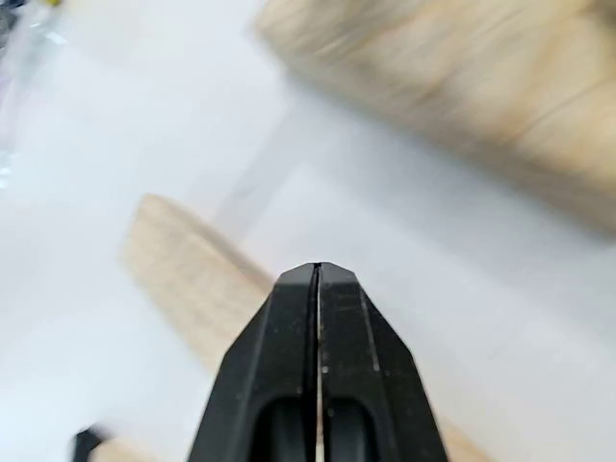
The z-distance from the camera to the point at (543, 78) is 69 mm.
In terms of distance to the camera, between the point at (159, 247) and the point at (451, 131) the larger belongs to the point at (159, 247).
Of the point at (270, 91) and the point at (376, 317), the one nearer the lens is the point at (376, 317).
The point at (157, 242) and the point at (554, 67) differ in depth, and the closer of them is the point at (554, 67).
